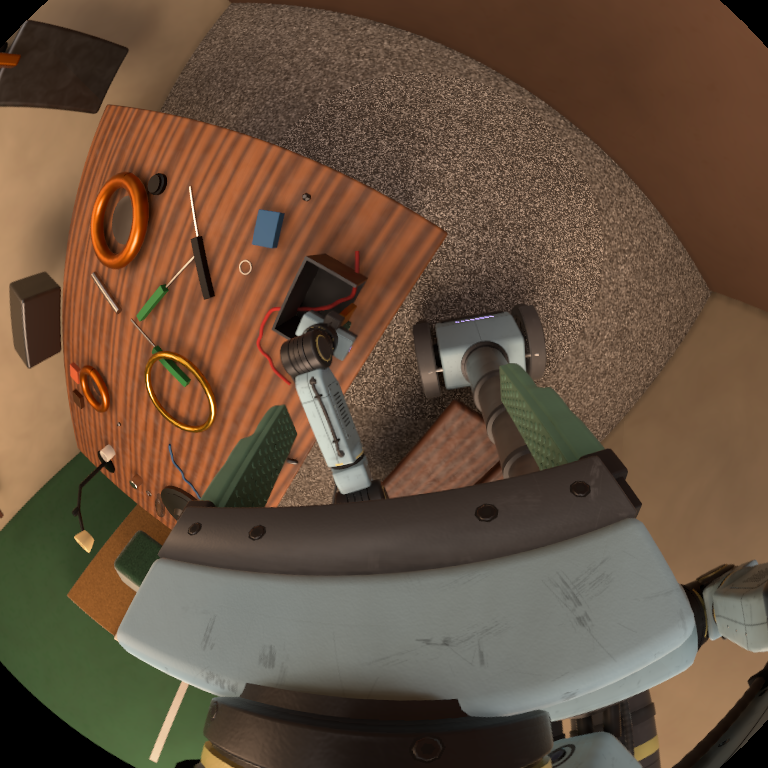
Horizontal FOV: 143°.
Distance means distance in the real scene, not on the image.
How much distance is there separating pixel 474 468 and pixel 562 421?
1242 millimetres

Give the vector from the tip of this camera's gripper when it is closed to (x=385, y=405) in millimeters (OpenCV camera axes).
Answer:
(4, 112, 1582)

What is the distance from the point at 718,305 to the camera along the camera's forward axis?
1.029m

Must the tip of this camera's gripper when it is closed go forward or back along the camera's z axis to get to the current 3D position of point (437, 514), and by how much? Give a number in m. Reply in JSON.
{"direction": "back", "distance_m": 0.095}

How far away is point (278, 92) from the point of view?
40.12 inches

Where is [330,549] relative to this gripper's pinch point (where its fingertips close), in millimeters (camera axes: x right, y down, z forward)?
(-15, 23, -98)

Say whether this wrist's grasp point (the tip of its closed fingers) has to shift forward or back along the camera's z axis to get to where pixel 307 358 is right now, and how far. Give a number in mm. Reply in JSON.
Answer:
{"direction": "forward", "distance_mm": 322}

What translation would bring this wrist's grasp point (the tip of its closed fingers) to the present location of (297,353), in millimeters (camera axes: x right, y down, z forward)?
(-142, -58, 323)

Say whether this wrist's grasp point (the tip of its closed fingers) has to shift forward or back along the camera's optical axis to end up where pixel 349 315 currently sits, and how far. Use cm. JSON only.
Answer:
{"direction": "forward", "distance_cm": 51.5}

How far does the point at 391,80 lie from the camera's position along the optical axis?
3.166 feet

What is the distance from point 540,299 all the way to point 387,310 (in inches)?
40.86

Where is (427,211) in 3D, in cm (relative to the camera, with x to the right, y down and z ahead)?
(20.2, -79.9, 126.2)

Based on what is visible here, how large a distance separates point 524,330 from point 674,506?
1.195 metres

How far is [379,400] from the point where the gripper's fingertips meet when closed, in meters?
1.576

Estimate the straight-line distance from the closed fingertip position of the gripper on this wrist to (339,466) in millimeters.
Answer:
397

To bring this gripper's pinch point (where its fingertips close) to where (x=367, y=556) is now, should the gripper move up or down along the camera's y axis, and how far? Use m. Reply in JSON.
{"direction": "down", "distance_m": 0.023}

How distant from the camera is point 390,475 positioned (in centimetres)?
132.5

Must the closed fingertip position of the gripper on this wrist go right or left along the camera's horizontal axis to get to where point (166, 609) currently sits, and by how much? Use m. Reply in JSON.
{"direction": "left", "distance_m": 0.049}

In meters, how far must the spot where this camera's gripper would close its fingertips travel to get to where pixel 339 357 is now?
0.460

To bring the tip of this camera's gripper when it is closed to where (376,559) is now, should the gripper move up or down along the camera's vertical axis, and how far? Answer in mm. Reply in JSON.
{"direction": "down", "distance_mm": 23}
